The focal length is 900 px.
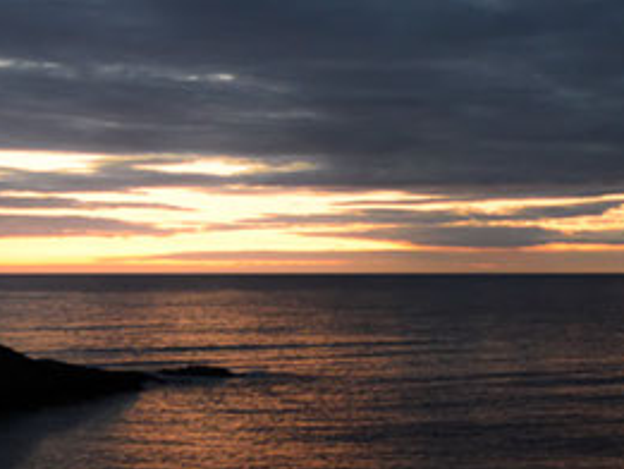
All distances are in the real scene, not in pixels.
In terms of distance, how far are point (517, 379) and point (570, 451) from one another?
92.4ft

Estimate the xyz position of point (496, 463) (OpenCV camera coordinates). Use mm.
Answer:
(8467, 10587, 40677)

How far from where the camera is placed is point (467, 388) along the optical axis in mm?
66076

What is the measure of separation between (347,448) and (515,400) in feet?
58.6

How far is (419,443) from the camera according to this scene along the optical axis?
46362 millimetres

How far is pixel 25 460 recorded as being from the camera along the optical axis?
4711 cm

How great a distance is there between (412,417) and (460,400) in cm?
691

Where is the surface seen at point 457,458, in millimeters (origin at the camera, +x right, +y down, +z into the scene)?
(6925, 10662, 42173)

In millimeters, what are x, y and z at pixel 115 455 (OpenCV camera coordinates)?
(-9517, 11118, 47623)

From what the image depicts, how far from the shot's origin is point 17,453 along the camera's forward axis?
49.0 metres

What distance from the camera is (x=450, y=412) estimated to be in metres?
55.6

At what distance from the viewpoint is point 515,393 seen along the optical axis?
2480 inches

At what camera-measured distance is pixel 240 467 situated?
43.8m

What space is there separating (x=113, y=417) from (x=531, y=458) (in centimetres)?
2899

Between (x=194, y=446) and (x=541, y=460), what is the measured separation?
18750 millimetres

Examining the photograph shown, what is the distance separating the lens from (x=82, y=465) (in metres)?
45.4

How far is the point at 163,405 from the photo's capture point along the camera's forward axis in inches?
2521
